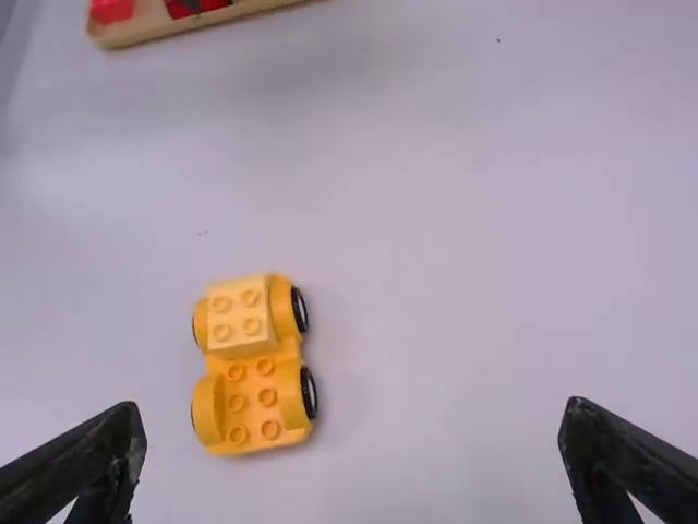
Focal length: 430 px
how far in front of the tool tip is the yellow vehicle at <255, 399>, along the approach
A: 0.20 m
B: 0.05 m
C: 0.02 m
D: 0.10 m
D
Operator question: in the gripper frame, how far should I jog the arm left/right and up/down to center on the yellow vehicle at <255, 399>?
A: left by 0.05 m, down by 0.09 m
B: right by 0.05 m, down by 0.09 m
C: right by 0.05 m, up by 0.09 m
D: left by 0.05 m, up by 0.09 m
A
